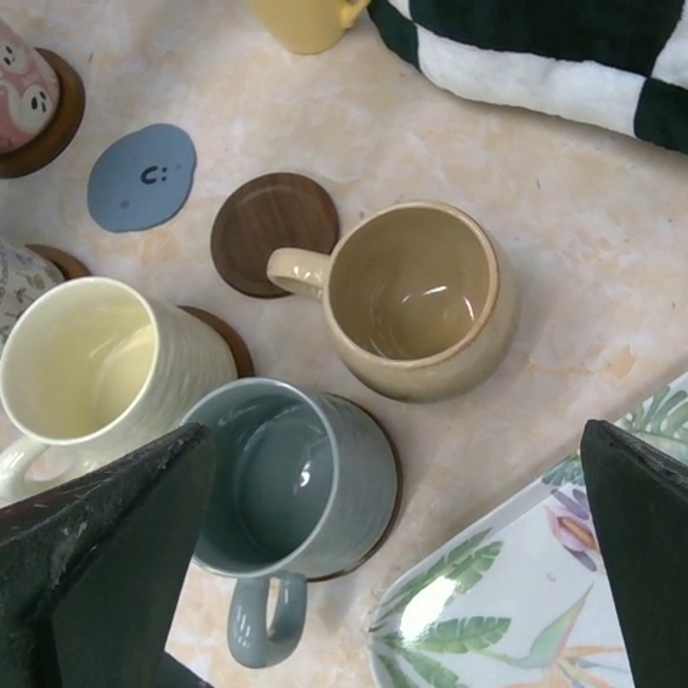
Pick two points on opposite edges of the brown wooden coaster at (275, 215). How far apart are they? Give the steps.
True span ~ 9.0 cm
Opposite edges: (224, 280), (319, 184)
Span in the image = sqrt((319 - 224)**2 + (280 - 184)**2) = 135 px
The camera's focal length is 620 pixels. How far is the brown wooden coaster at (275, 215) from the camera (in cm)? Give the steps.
Depth = focal length * true span / span in the image = 620 * 9.0 / 135 = 41.3 cm
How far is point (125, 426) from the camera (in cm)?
30.3
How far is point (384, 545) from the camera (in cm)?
35.7
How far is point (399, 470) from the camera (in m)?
0.366
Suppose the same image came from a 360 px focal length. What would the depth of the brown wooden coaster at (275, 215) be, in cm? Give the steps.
Depth = focal length * true span / span in the image = 360 * 9.0 / 135 = 24.0 cm
